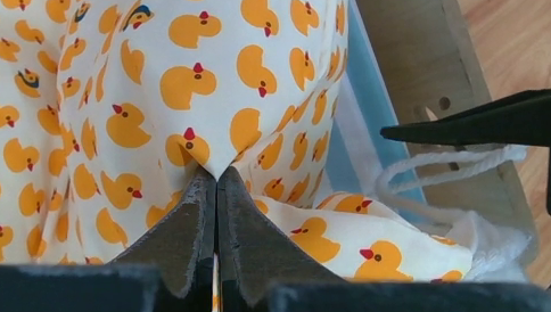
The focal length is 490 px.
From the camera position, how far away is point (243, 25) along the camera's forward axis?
14.8 centimetres

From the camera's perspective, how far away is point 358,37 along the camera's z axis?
347 mm

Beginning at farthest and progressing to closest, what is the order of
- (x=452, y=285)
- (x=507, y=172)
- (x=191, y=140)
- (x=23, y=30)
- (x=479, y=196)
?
(x=479, y=196)
(x=507, y=172)
(x=23, y=30)
(x=191, y=140)
(x=452, y=285)

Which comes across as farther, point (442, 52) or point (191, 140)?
point (442, 52)

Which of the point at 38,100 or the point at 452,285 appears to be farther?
the point at 38,100

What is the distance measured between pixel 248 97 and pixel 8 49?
16.2cm

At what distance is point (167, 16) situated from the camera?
5.76 inches

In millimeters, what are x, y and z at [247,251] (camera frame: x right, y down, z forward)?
(-5, 16, 84)

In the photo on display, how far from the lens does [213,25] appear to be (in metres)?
0.145

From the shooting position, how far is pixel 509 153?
0.320 metres

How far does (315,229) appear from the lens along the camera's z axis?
0.501ft

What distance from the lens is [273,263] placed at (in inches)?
3.08

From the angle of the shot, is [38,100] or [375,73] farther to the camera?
[375,73]

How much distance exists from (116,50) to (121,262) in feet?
0.305

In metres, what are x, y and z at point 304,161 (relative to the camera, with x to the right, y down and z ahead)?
(0.011, 0.002, 0.192)

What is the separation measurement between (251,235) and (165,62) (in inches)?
2.72

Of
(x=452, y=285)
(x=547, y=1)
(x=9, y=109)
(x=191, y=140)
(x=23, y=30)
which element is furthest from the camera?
(x=547, y=1)

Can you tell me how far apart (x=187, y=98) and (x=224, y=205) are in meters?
0.041

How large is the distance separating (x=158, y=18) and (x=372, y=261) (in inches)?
3.80

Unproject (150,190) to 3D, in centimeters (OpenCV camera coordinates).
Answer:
(-4.1, 1.1, 15.8)

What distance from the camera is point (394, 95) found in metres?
0.390

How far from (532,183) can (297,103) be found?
1.441 ft

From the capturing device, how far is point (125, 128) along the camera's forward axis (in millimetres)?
153
